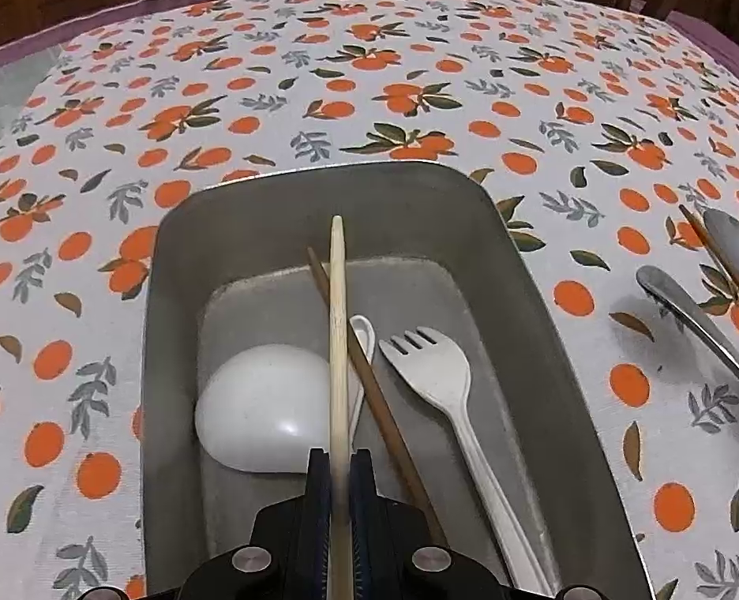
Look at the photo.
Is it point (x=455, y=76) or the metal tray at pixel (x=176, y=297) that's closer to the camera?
The metal tray at pixel (x=176, y=297).

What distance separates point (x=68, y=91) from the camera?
~36.1 cm.

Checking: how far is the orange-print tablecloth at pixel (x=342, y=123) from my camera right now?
~30.0 cm.

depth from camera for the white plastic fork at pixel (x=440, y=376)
~17.5 cm.

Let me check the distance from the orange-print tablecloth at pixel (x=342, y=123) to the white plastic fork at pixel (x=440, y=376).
~19.4 cm.

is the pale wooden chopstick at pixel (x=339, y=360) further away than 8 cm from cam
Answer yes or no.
Yes.

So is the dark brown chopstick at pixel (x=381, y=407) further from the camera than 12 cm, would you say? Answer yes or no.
Yes.

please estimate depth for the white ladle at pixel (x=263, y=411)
~15.1 cm.

